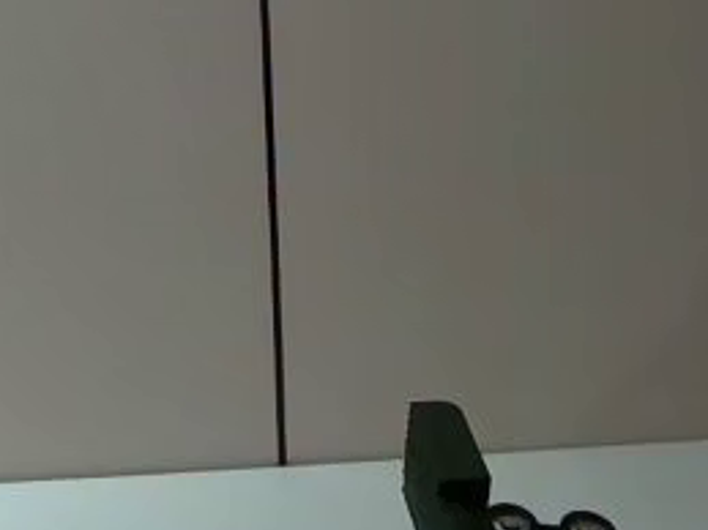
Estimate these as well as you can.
Can you tell if point [378, 405] is more than 200 mm away from the camera?
[A] Yes
[B] No
[A]

Q: distance between point [323, 498] and point [266, 9]?
[A] 241 mm
[B] 154 mm
[C] 376 mm
[A]

Kindly provide the distance between point [378, 282] and point [378, 405].
[A] 37 mm
[B] 69 mm
[B]

What depth would a depth sensor at the camera report for point [266, 9]?
[A] 2210 mm
[B] 816 mm
[C] 1343 mm
[D] 495 mm
[D]

